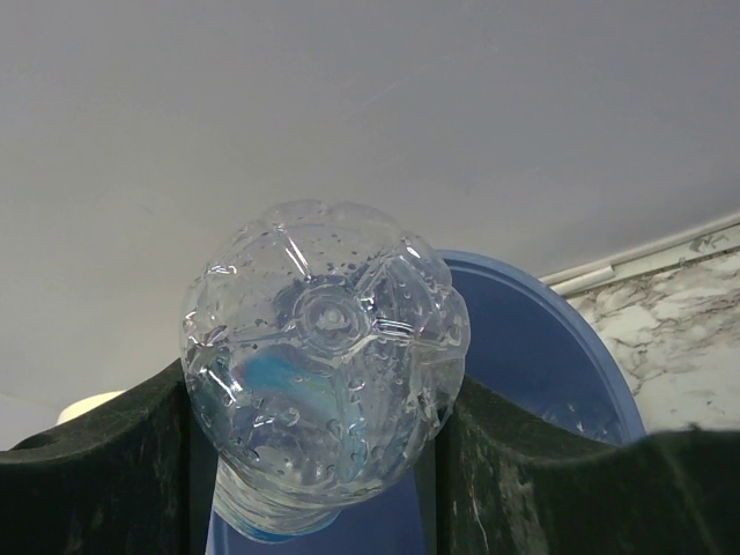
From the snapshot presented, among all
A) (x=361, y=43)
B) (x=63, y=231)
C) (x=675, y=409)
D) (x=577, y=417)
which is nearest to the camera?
(x=577, y=417)

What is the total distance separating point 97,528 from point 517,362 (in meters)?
0.29

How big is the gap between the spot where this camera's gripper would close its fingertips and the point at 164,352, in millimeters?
641

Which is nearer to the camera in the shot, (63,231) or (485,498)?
(485,498)

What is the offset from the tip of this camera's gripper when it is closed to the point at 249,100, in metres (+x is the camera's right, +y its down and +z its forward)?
(-0.071, -0.148, 0.209)

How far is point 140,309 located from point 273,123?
1.149 ft

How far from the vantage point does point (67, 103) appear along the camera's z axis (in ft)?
1.14

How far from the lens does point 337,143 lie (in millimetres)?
398

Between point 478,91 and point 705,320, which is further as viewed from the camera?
point 705,320

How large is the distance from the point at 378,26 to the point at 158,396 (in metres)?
0.29

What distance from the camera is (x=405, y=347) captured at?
4.22 inches

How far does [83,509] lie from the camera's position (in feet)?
0.19

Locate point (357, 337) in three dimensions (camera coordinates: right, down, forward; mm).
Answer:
(-3, 12, 104)

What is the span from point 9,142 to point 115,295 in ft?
0.80

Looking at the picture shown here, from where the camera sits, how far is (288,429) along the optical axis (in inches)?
3.93

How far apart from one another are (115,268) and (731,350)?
1.948 ft

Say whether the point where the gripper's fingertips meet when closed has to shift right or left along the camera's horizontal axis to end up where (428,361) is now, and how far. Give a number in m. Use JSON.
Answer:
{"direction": "right", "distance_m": 0.029}

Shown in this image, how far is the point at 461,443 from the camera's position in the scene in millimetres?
83

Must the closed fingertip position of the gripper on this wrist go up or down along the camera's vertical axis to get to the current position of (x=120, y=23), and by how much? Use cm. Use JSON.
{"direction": "up", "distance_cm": 17.8}

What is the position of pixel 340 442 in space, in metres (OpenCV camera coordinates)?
(-0.006, 0.033, 0.101)

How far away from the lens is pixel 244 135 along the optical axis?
1.263ft

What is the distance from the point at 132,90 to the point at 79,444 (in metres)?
0.34

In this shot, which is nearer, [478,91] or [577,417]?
[577,417]

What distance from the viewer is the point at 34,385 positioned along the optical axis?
0.82 meters

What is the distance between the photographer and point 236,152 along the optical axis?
39.8 centimetres

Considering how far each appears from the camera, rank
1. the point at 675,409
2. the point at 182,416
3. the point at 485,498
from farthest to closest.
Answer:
the point at 675,409 → the point at 182,416 → the point at 485,498

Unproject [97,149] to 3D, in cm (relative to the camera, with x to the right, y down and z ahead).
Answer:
(-21.7, -10.2, 38.5)
